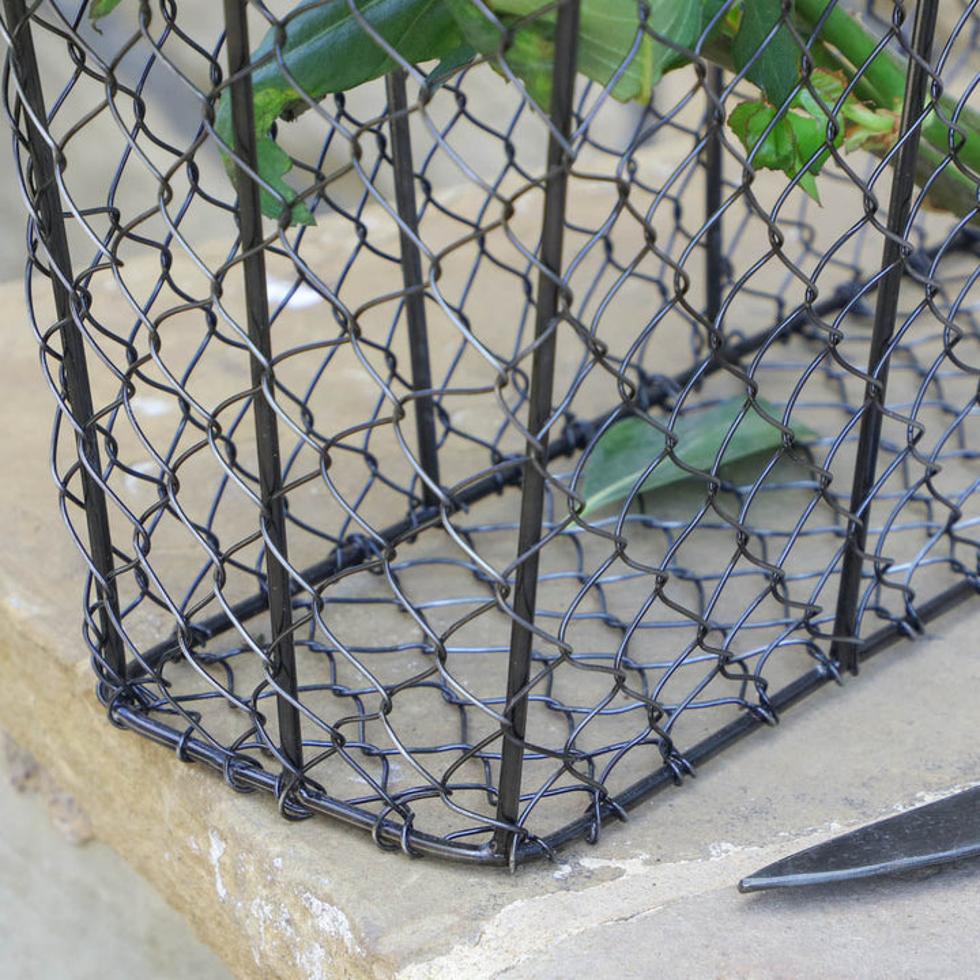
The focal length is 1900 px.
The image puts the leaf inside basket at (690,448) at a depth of 53.1 centimeters.
